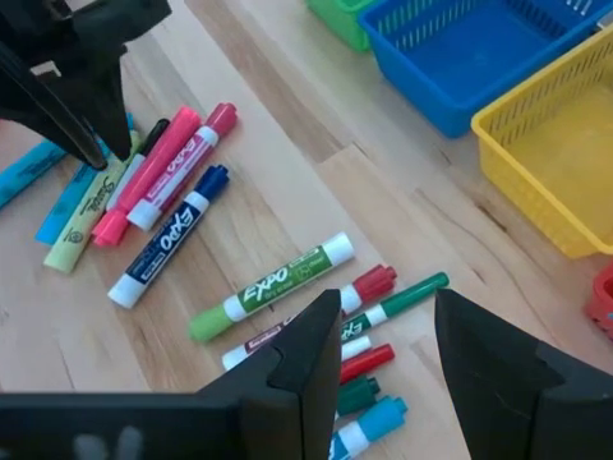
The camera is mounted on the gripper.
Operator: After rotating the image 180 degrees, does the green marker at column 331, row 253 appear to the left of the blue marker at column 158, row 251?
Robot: yes
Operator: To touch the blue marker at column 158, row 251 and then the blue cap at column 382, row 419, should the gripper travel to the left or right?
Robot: right
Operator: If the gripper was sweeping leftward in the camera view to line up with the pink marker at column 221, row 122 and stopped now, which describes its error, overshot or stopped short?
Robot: stopped short
